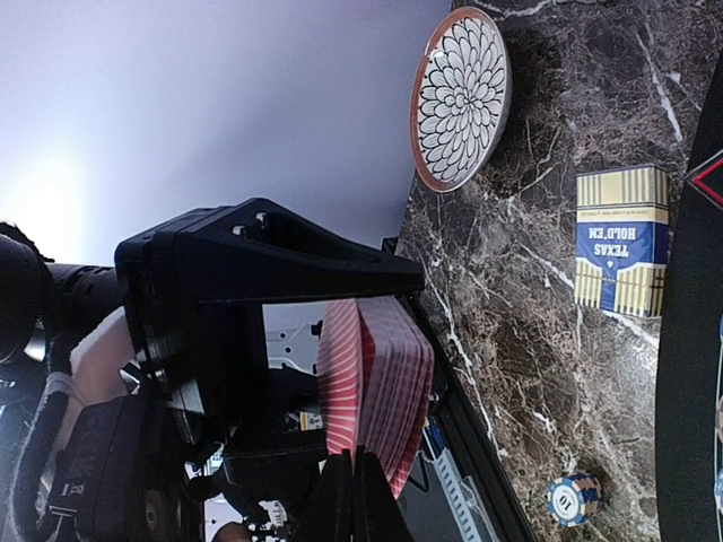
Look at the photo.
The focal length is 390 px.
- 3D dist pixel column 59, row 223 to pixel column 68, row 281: 50.4 cm
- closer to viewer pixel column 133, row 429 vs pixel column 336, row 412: pixel column 133, row 429
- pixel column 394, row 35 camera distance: 47.3 cm
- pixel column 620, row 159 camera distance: 21.2 cm
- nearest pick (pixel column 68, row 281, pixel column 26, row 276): pixel column 26, row 276
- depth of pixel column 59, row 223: 50.3 cm
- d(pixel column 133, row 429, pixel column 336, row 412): 7.3 cm
